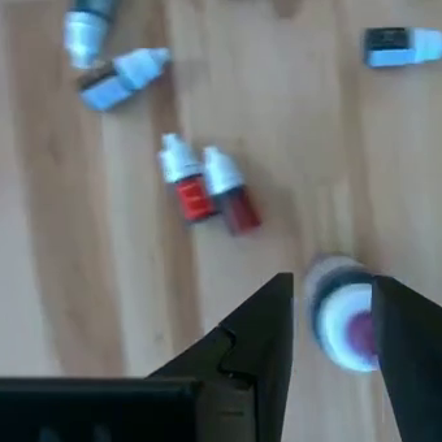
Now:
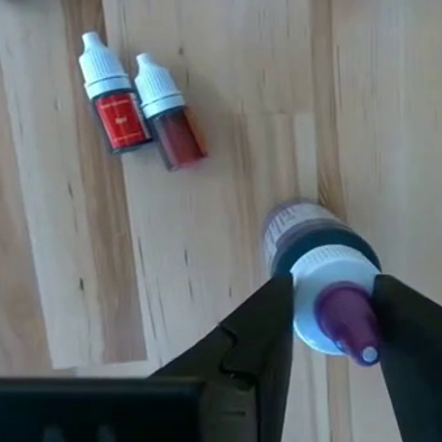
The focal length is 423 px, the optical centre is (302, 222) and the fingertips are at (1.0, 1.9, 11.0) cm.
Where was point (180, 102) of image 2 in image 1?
[240, 181]
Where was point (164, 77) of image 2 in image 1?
[228, 162]
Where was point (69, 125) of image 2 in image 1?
[152, 205]
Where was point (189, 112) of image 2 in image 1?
[247, 189]
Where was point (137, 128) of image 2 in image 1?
[206, 204]
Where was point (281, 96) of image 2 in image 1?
[321, 172]
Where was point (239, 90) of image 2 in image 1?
[287, 169]
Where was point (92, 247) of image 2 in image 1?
[168, 303]
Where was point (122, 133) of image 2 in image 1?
[194, 209]
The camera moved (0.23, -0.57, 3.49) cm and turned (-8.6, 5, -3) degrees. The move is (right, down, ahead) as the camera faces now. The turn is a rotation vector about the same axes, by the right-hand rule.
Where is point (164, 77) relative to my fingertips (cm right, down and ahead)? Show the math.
Match in image 1: (228, 162)
Lens distortion: small
With the camera's turn undone = (228, 162) rotated by (8.6, -5, 3) degrees = (191, 88)
Disparity in x = 191 − 164 = 27 px
Pixels from centre = 191 − 302 = -111 px
Depth = (focal length × move right − pixels from centre × move ahead) ÷ disparity = (423 × 0.23 − (-111) × 3.49) ÷ 27 = (97.29 − (-387.39)) ÷ 27 = 484.68 ÷ 27 = 18.0 cm
Right of the camera = (x − centre x) × depth ÷ focal length = (164 − 302) × 18.0 ÷ 423 = -5.9 cm
Down from the camera = (y − centre y) × depth ÷ focal length = (77 − 222) × 18.0 ÷ 423 = -6.2 cm
Offset = (right, down, depth) − fingertips = (-5.9, -6.2, 18.0) − (1.0, 1.9, 11.0) = (-6.9, -8.1, 7.0) cm
Would the fingertips close on that exact spot? no
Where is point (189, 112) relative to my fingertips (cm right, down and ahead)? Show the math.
Match in image 1: (247, 189)
Lens distortion: small
With the camera's turn undone = (247, 189) rotated by (8.6, -5, 3) degrees = (211, 119)
Disparity in x = 211 − 189 = 22 px
Pixels from centre = 211 − 302 = -91 px
Depth = (focal length × move right − pixels from centre × move ahead) ÷ disparity = (423 × 0.23 − (-91) × 3.49) ÷ 22 = (97.29 − (-317.59)) ÷ 22 = 414.88 ÷ 22 = 18.9 cm
Right of the camera = (x − centre x) × depth ÷ focal length = (189 − 302) × 18.9 ÷ 423 = -5.0 cm
Down from the camera = (y − centre y) × depth ÷ focal length = (112 − 222) × 18.9 ÷ 423 = -4.9 cm
Offset = (right, down, depth) − fingertips = (-5.0, -4.9, 18.9) − (1.0, 1.9, 11.0) = (-6.0, -6.8, 7.9) cm
Would the fingertips close on that exact spot? no
